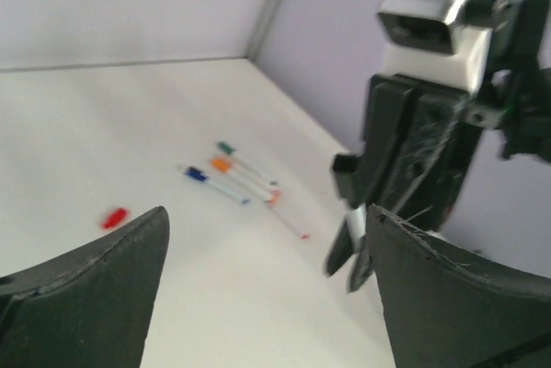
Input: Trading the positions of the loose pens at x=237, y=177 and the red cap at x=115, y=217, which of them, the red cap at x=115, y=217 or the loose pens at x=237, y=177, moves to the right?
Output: the red cap
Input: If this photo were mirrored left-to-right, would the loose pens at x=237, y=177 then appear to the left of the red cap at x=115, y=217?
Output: yes
